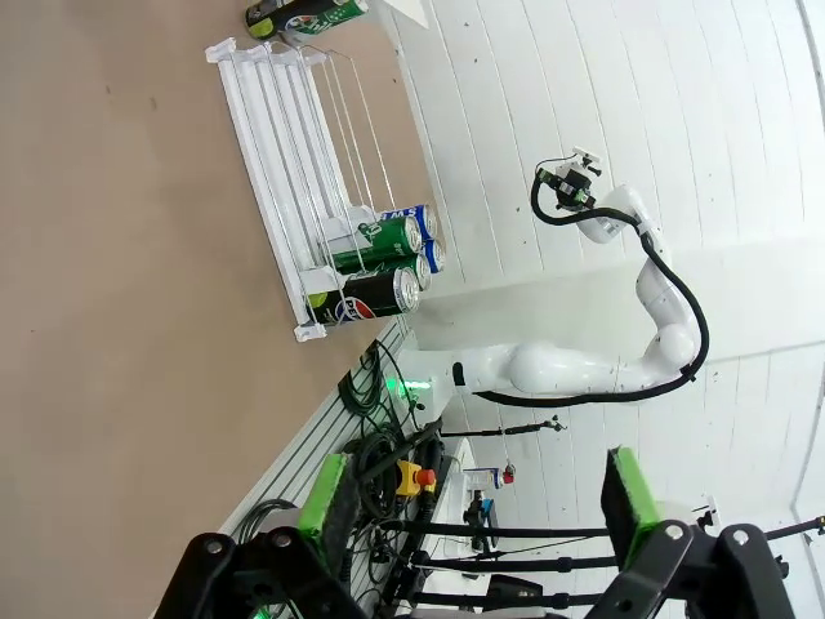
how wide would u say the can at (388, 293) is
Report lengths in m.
0.05 m

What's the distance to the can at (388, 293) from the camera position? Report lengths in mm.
I'd say 527 mm.

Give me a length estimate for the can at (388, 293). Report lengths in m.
0.14 m.

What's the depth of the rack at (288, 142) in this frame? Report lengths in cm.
The rack at (288, 142) sits about 58 cm away.

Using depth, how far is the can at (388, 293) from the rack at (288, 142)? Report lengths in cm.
Around 25 cm, point to point.

